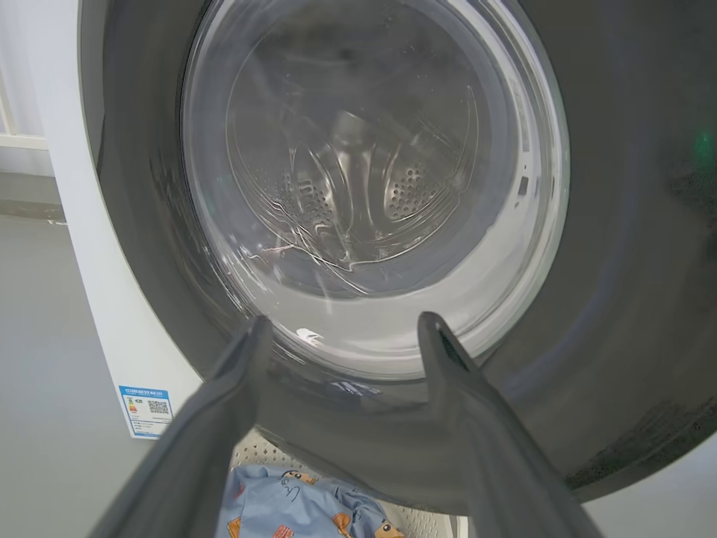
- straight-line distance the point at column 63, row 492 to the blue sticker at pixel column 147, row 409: 15.1 cm.
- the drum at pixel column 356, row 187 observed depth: 40.6 cm.
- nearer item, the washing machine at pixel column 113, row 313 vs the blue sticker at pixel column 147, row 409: The washing machine.
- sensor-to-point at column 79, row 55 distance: 28.1 cm.
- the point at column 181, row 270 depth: 37.3 cm.
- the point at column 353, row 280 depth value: 45.0 cm.
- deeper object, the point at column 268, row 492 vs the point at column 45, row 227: The point at column 45, row 227.
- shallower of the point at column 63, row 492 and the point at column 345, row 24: The point at column 345, row 24.
